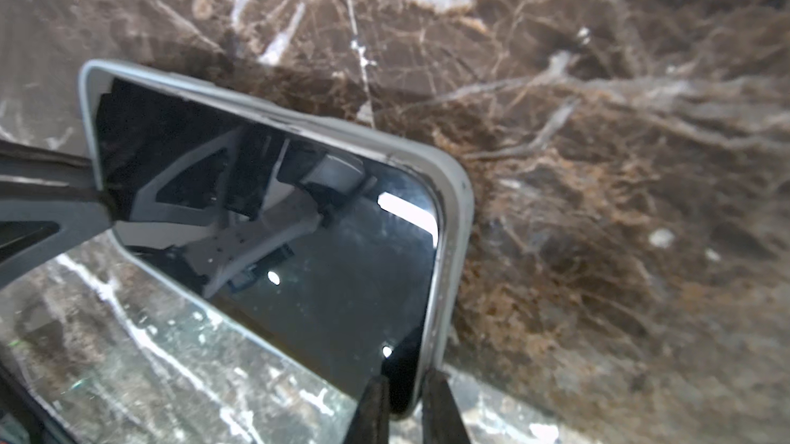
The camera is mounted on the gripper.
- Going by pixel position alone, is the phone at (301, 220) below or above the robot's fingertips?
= above
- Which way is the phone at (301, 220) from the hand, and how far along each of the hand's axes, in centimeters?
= left 2.9, up 3.4 and forward 2.6
